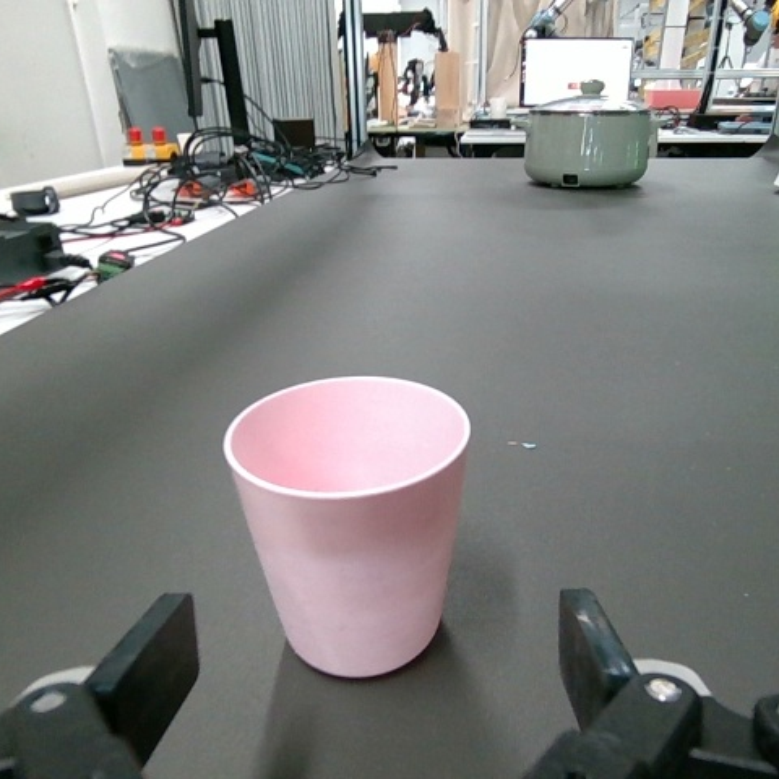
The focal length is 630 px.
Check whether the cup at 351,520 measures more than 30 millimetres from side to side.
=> yes
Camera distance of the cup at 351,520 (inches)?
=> The depth is 6.5 inches.
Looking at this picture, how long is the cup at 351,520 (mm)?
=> Best guess, 99 millimetres.
